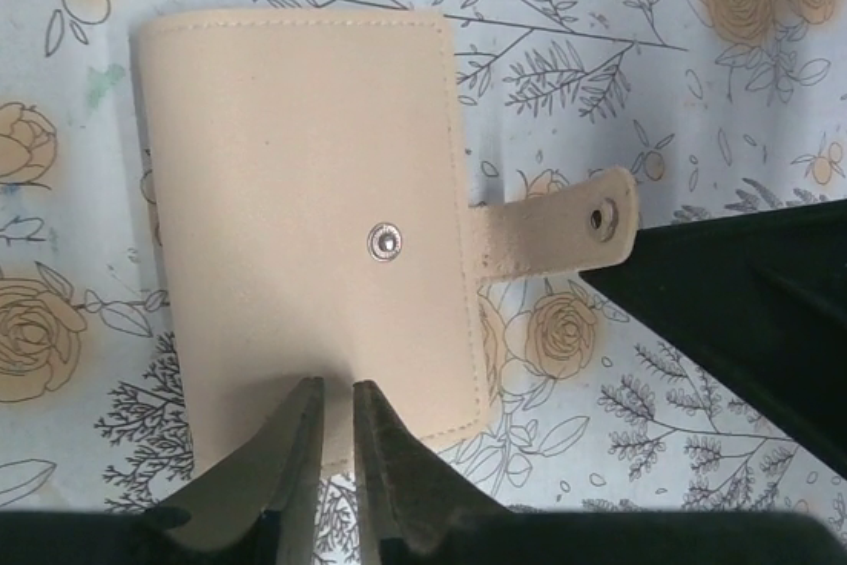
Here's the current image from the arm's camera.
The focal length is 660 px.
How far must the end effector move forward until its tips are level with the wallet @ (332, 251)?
0.025 metres
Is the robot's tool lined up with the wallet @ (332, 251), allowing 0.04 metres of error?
yes
